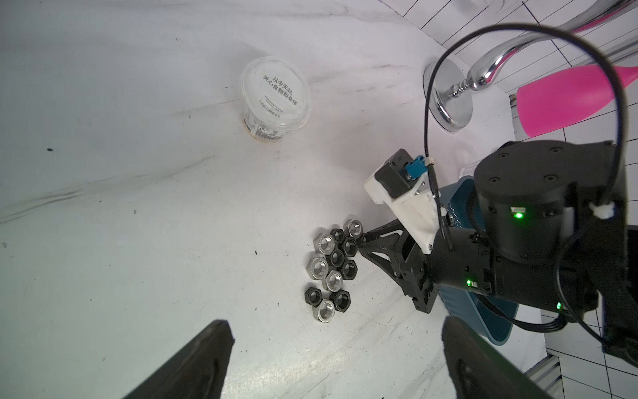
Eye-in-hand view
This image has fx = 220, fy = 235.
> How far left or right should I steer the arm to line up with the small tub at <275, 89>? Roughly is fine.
2 in to the left
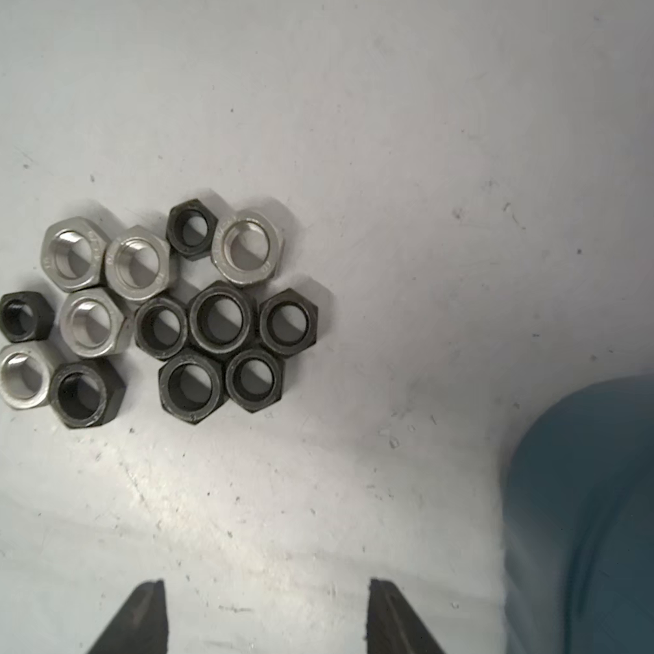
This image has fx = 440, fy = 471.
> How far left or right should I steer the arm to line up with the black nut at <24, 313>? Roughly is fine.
4 in to the left
